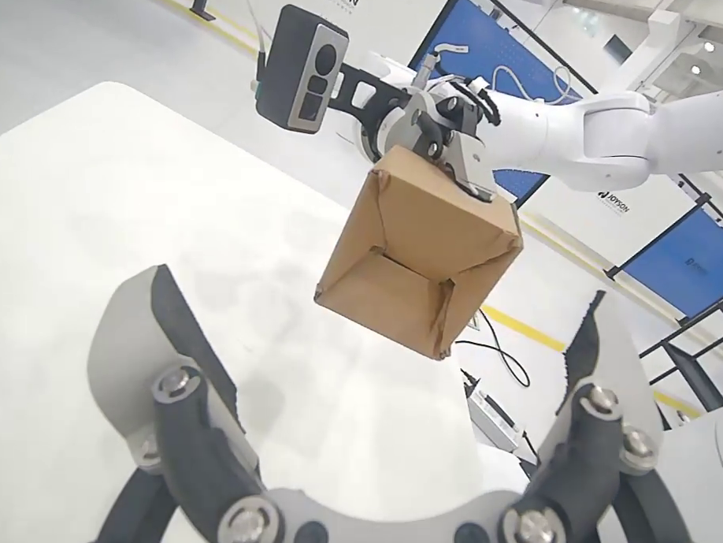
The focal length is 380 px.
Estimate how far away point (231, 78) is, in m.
2.128
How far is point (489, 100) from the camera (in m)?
0.314
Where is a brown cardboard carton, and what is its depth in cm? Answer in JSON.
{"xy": [419, 247], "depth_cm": 18.8}
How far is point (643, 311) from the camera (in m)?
3.803
